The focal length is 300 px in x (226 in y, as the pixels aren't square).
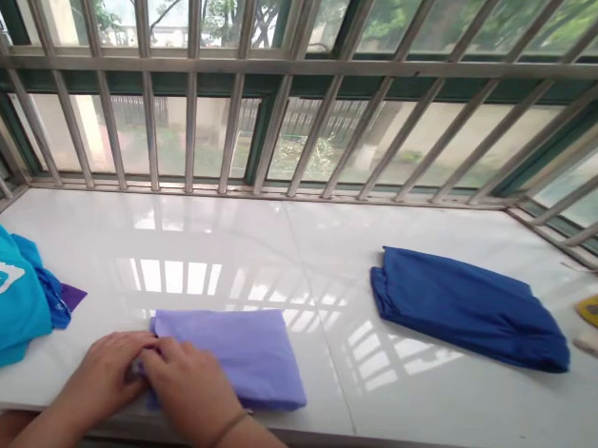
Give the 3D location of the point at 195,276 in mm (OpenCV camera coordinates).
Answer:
(-444, 312, 1242)

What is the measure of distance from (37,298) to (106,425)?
416 millimetres

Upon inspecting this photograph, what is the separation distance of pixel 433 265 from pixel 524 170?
53.8cm

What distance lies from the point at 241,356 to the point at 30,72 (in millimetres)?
870

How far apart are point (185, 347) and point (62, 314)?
261 mm

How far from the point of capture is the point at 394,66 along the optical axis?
68.8cm

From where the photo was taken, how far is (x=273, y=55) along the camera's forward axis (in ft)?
2.027

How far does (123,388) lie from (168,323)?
0.138 metres

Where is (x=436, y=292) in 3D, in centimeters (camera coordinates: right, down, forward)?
(23.7, 17.3, 69.7)

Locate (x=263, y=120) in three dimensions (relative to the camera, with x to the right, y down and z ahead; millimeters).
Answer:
(-94, -355, 790)

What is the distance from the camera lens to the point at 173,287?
135.2cm

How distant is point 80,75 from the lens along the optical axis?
0.555 metres

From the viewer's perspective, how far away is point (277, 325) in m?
0.521

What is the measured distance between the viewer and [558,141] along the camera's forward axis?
101.4 centimetres

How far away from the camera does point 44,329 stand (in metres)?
0.375

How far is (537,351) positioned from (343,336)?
781 millimetres

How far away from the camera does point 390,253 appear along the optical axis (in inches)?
30.08

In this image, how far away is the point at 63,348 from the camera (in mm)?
379
